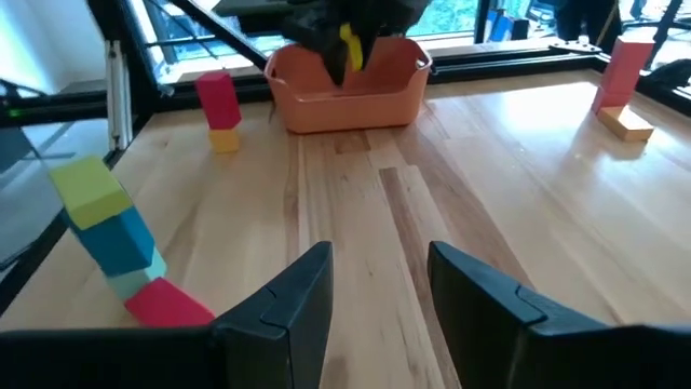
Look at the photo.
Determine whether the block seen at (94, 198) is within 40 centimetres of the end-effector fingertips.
Yes
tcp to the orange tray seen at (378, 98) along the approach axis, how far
About 34.5 centimetres
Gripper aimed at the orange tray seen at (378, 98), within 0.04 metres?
Yes
